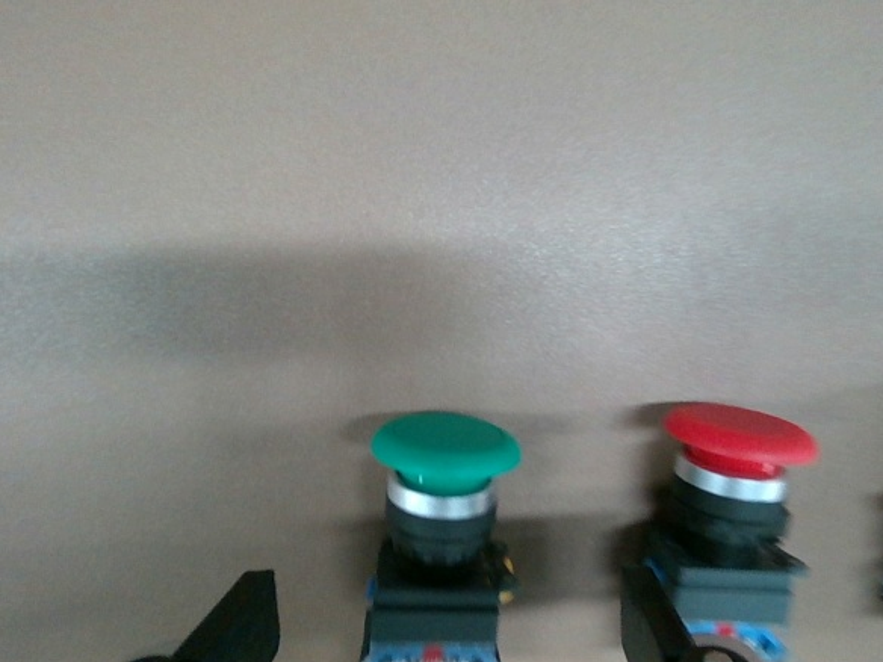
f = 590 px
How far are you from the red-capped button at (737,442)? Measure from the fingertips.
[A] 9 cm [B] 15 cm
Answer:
[A] 9 cm
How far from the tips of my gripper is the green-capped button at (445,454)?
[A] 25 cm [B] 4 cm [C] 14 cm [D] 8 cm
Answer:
[B] 4 cm
